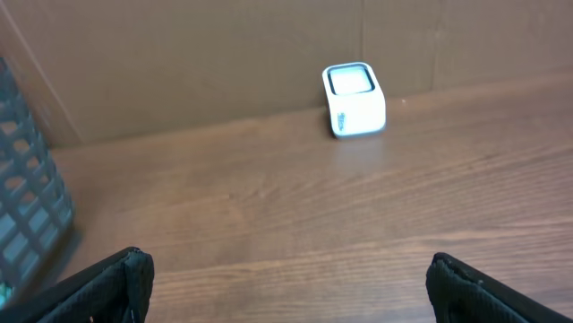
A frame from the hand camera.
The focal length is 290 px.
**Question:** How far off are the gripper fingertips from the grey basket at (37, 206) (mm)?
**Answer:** approximately 323mm

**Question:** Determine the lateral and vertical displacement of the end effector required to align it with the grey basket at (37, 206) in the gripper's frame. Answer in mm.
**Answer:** 255mm to the left; 97mm down

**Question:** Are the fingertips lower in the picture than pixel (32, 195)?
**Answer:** yes

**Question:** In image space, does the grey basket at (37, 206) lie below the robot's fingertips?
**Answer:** no

